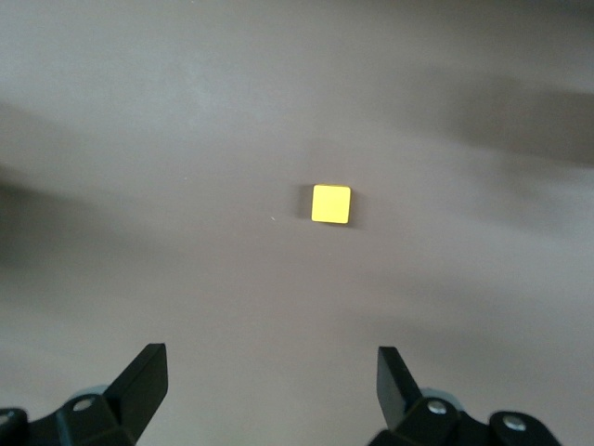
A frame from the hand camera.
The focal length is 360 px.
Relative to the camera, the spot at pixel [135, 278] sits at a depth of 23.2 inches.
In camera coordinates, the spot at pixel [30, 384] has a depth of 25.2 inches.
By my estimate, the spot at pixel [93, 156] is 22.3 inches from the camera.
The distance separating the spot at pixel [135, 278] and the spot at pixel [271, 181] is roughly 10.9 inches.
The actual distance between the spot at pixel [30, 384] and the spot at pixel [314, 321] is close to 20.8 inches.
